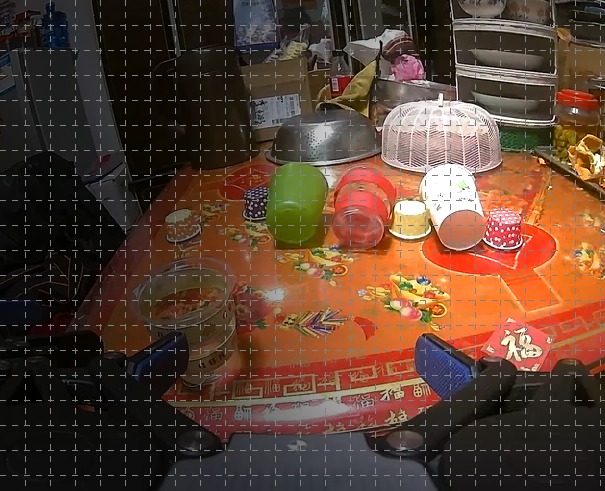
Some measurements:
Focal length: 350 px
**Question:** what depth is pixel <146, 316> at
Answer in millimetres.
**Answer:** 219 mm, roughly.

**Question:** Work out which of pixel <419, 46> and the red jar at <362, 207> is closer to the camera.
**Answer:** The red jar at <362, 207>.

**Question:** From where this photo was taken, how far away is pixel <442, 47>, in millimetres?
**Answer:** Maybe 1157 mm.

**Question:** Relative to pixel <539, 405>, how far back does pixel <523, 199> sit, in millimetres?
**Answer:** Around 374 mm deeper.

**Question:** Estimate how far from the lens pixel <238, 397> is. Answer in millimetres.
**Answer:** 238 mm, roughly.

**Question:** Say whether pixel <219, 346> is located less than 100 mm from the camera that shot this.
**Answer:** No.

